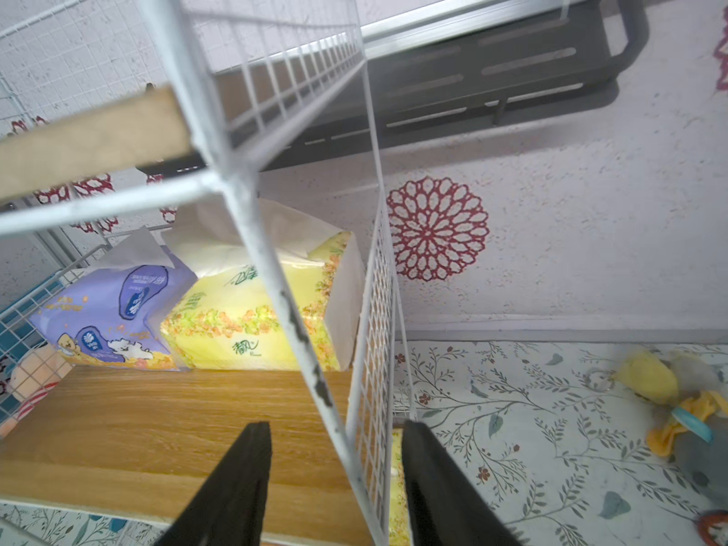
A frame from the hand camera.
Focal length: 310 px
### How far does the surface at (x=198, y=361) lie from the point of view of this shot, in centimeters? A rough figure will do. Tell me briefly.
The camera is separated from the surface at (x=198, y=361) by 21 cm.

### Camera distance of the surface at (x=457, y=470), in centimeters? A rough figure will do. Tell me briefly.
The distance between the lens and the surface at (x=457, y=470) is 8 cm.

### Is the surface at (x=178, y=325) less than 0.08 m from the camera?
No

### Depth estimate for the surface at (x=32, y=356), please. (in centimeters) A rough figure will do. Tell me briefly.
The estimated depth of the surface at (x=32, y=356) from the camera is 45 cm.

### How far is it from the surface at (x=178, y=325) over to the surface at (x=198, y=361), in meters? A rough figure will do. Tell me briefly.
The 3D distance between the surface at (x=178, y=325) and the surface at (x=198, y=361) comes to 0.03 m.

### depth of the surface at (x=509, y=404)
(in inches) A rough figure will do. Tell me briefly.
The camera is separated from the surface at (x=509, y=404) by 17 in.

